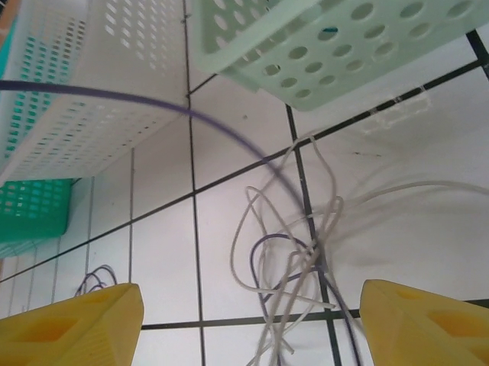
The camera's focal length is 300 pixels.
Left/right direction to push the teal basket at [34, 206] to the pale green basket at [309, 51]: right.
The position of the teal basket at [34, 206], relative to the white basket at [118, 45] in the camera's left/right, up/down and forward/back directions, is 7.2 inches to the left, 4.8 inches down and 7.1 inches forward.
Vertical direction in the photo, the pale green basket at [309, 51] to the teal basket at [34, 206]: down.
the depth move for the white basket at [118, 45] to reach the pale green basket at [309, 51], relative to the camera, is closer
